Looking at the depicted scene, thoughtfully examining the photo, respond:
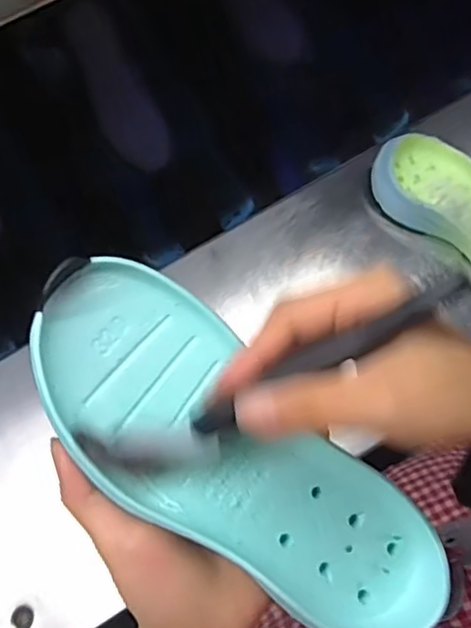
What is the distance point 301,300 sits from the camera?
9.17 inches

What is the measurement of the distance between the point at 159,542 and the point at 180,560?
0.043ft

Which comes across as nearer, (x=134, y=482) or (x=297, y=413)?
(x=297, y=413)

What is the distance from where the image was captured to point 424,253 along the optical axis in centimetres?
56.0

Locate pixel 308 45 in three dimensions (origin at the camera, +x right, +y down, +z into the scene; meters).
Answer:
(0.082, -0.302, 0.684)

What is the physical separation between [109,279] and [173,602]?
14.4 centimetres

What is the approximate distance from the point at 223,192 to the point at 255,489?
0.418 metres

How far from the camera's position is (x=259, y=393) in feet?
0.757

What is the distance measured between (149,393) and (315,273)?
0.309 metres

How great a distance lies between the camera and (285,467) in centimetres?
28.9

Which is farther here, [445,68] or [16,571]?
[445,68]

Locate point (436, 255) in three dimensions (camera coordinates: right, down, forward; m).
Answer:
(0.186, -0.054, 0.556)

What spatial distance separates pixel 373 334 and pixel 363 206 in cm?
38.1

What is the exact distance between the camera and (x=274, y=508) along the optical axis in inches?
11.19

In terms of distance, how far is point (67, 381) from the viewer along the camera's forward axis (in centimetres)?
26.9

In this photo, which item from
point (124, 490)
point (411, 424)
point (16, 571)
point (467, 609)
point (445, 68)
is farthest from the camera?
point (445, 68)

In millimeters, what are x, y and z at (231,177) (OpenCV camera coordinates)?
(-3, -144, 647)

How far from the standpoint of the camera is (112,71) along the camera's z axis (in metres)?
0.647

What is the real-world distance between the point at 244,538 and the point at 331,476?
0.162 feet

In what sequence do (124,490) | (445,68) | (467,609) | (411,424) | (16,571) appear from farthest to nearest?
1. (445,68)
2. (16,571)
3. (467,609)
4. (124,490)
5. (411,424)

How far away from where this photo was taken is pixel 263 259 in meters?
0.569

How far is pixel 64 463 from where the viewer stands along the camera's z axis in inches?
10.71

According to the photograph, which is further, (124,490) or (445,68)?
(445,68)
